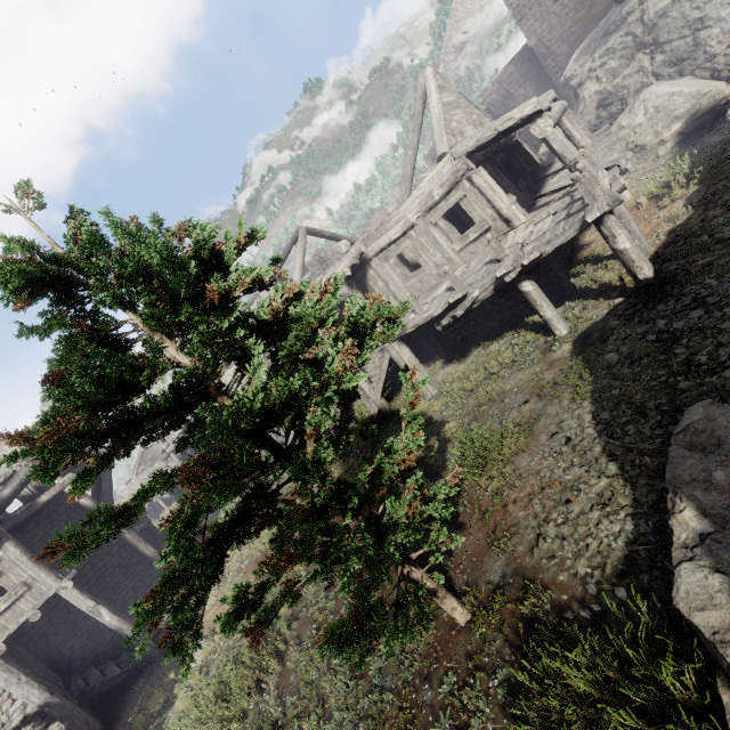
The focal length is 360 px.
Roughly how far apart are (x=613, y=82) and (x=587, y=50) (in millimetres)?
3206

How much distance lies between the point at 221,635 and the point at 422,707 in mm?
8446

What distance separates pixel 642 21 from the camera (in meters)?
15.0

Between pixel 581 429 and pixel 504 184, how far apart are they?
9400 millimetres

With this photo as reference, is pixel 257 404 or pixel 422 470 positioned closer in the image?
pixel 257 404

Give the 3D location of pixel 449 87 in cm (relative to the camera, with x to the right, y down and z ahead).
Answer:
(328, -1072, 1409)

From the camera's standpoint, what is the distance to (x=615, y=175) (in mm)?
9133

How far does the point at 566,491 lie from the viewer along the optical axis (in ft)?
20.2

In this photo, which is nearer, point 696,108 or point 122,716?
point 122,716

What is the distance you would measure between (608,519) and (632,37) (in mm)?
20721

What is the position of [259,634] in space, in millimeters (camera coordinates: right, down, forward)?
(-1124, 2873, 3887)

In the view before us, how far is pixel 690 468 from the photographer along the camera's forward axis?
4.39m

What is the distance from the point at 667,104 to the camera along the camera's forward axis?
45.1 feet

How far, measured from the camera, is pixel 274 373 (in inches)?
168

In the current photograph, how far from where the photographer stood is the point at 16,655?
12.3 m

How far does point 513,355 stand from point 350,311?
7.84 m

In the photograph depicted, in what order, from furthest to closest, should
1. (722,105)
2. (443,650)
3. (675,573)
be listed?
(722,105) > (443,650) > (675,573)

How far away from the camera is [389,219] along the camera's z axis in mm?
12906

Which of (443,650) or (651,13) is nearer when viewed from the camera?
(443,650)

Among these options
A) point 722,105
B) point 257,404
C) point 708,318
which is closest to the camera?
point 257,404

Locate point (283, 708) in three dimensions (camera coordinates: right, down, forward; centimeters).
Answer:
(-160, 674, 715)

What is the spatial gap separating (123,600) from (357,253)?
61.5 feet

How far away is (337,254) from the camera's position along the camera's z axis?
3278 centimetres
